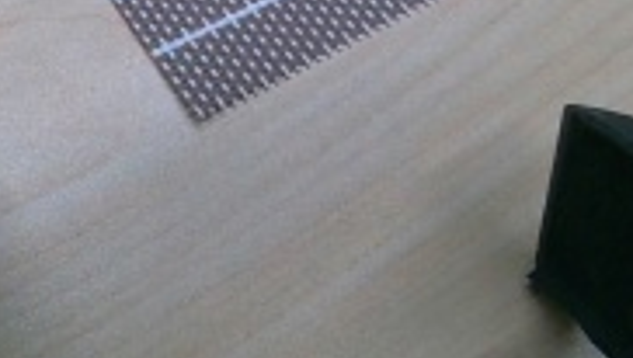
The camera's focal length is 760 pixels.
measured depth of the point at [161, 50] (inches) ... 4.4
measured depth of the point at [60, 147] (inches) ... 4.1
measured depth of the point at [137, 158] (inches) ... 4.2
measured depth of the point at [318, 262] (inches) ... 4.1
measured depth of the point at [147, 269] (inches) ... 3.9
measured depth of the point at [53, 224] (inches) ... 3.9
